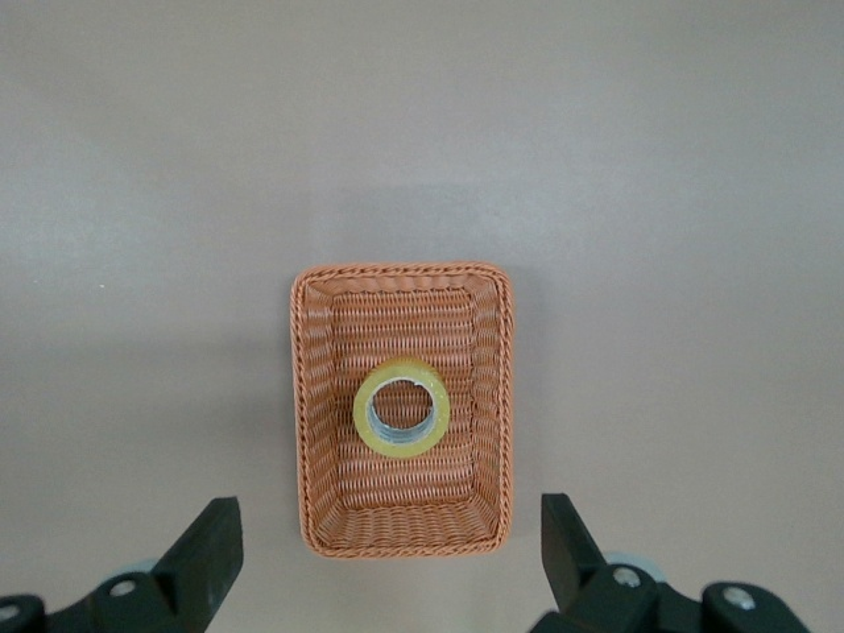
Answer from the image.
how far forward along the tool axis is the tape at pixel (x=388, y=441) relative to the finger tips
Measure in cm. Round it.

Around 43 centimeters forward.

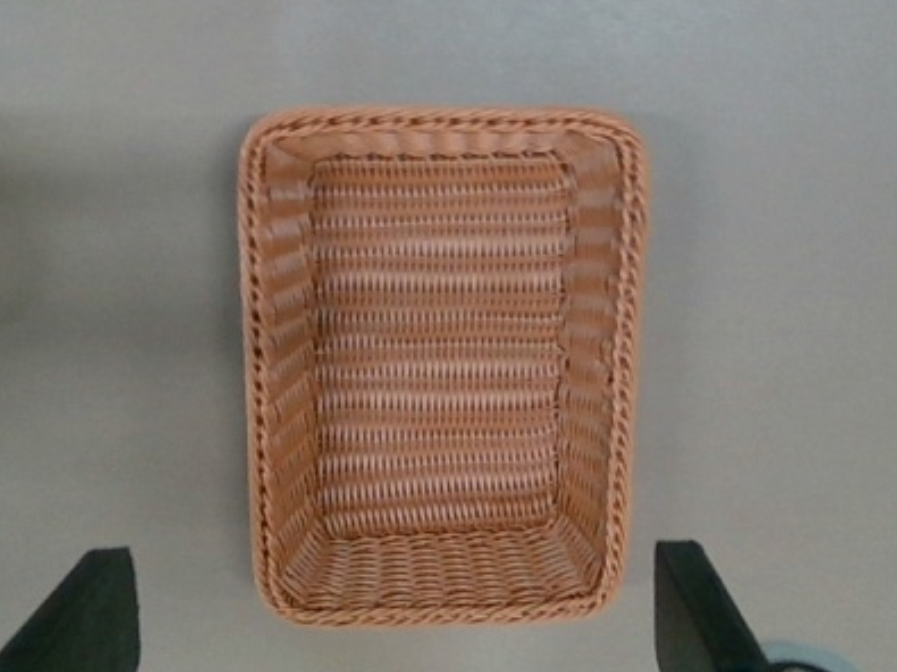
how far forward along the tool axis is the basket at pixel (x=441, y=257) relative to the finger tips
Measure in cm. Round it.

Around 43 centimeters forward.

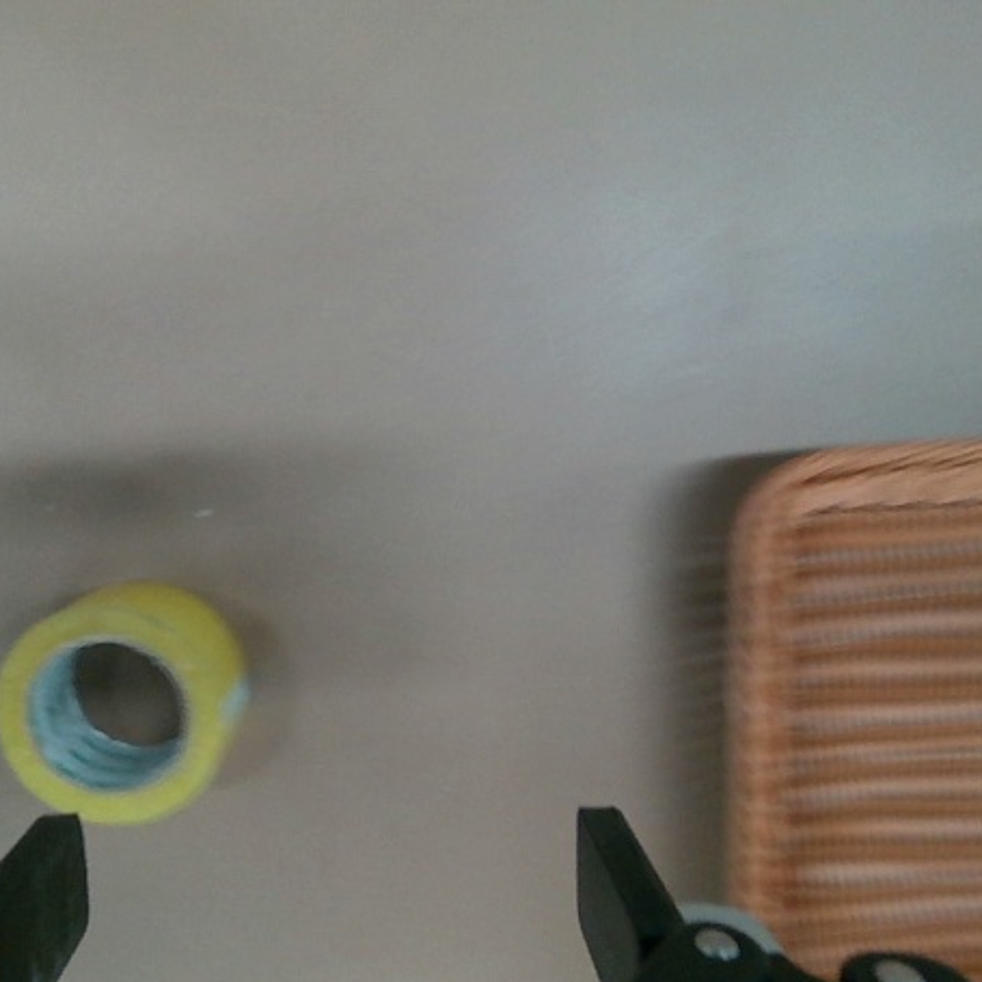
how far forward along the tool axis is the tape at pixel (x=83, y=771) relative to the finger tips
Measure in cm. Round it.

Around 20 centimeters forward.

